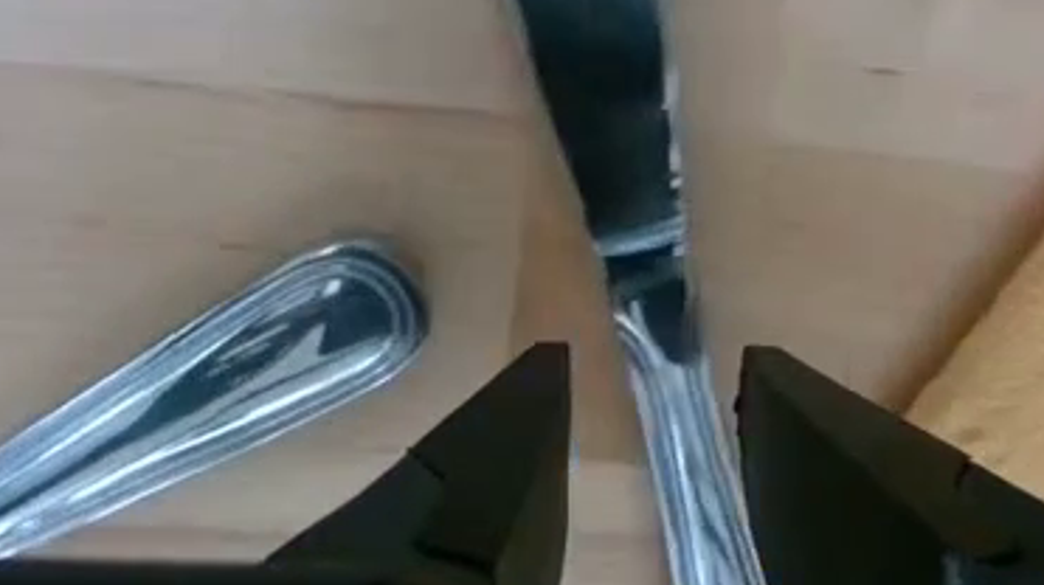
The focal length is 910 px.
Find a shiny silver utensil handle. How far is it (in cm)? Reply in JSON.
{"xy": [319, 333], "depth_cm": 11.6}
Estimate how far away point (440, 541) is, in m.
0.06
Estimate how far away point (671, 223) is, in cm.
11.6
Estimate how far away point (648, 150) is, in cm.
11.2
